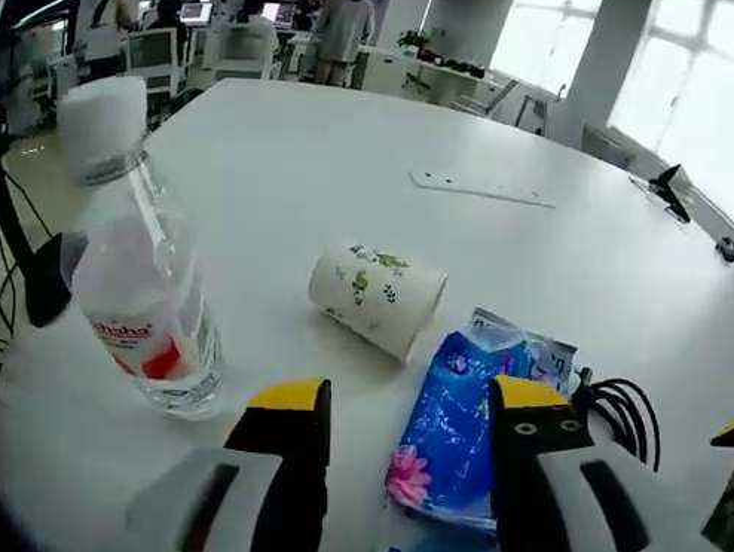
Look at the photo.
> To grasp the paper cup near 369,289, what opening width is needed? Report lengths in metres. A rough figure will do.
0.06 metres
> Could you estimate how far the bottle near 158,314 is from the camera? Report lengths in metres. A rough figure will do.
0.08 metres
